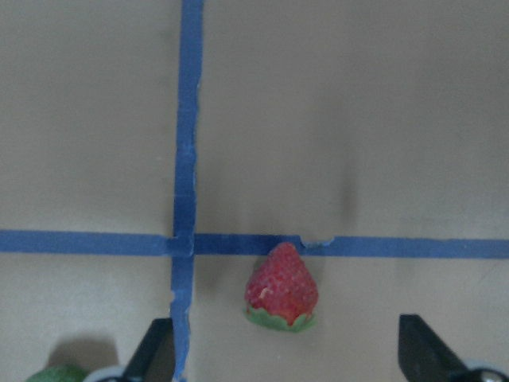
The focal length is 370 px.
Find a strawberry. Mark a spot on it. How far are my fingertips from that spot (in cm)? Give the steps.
Where the fingertips would meet: at (283, 325), depth ≈ 16.0 cm
Strawberry: at (281, 292), depth ≈ 14.7 cm
Forward = object depth - fingertip depth = 14.7 - 16.0 = -1.3 cm
Right of the fingertips ≈ -0.2 cm
Down from the fingertips ≈ -1.8 cm
Distance = √(forward² + right² + down²) = √((-1.3)² + (-0.2)² + (-1.8)²) = 2.2 cm
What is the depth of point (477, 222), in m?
0.183
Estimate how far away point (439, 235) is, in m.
0.181
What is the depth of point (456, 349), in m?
0.187
